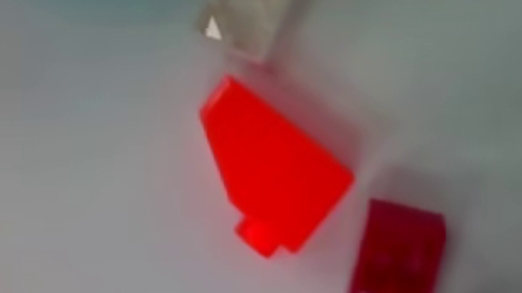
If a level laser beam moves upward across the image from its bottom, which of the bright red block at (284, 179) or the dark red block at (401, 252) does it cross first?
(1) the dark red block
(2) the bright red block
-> 1
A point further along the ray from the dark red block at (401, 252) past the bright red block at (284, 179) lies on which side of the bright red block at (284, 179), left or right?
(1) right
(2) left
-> 2
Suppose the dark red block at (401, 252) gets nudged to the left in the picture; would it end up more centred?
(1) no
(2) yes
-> 2
